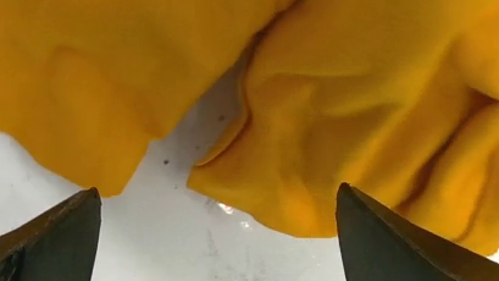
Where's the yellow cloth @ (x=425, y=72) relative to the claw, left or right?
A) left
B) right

B)

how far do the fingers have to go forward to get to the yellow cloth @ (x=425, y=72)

0.013m

